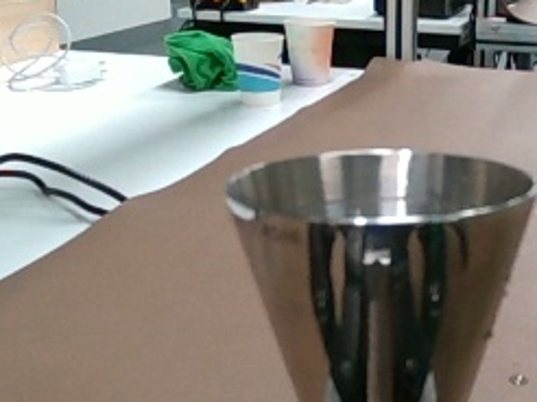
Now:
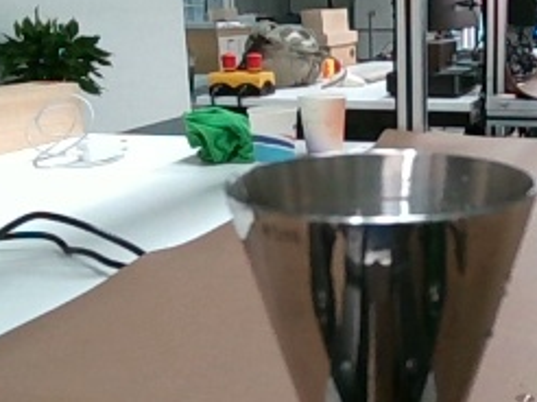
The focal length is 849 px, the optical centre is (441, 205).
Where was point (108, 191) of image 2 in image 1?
[87, 120]
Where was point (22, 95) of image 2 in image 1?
out of view
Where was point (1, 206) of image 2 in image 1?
out of view
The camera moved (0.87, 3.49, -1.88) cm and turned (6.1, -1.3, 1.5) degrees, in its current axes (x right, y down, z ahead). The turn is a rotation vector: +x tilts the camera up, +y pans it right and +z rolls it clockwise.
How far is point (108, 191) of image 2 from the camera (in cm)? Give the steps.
Match in image 1: (87, 120)
Lens distortion: small
Corrected for the turn = (87, 120) rotated by (-6.1, 1.3, -1.5) degrees = (110, 220)
Shift in y = 220 - 191 = 29 px
Pixels from centre = 220 - 205 = 15 px
Depth = (focal length * move down - pixels from centre * move ahead) / shift = (849 * 3.49 - 15 * (-1.88)) / 29 = (2963.01 - (-28.2)) / 29 = 2991.21 / 29 = 103.1 cm
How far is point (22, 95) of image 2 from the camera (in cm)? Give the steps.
Match in image 1: out of view, so can't triangulate
Depth ≈ 132.5 cm
